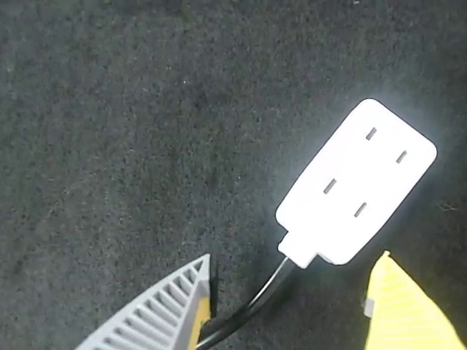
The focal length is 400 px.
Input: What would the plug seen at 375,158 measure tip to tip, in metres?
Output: close to 0.057 metres
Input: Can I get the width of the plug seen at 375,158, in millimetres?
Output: 30 millimetres, roughly.
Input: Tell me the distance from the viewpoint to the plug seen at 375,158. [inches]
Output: I'd say 5.0 inches.
